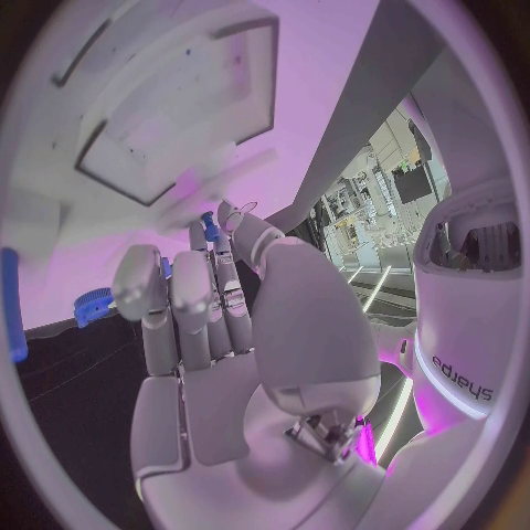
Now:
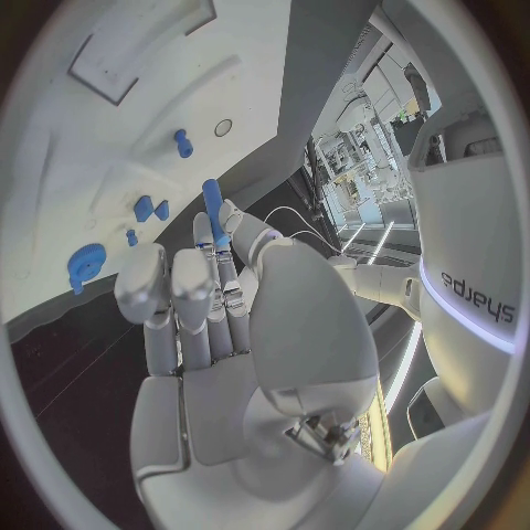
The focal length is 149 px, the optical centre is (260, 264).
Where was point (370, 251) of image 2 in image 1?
[367, 294]
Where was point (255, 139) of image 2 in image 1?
[273, 209]
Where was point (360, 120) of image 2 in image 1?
[363, 168]
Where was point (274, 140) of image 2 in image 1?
[289, 207]
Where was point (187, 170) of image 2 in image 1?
hidden
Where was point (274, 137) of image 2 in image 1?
[289, 205]
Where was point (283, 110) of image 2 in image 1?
[303, 186]
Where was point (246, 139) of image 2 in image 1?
[265, 210]
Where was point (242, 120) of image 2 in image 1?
[266, 198]
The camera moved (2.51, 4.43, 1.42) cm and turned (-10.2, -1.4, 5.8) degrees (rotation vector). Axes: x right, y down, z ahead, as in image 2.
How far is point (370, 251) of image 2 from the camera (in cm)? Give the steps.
Same point in image 1: (367, 294)
Lens distortion: too large to triangulate
Depth by eye ~ 343.4 cm
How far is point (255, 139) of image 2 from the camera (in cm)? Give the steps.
Same point in image 1: (273, 209)
Lens distortion: too large to triangulate
Depth by eye ~ 20.6 cm
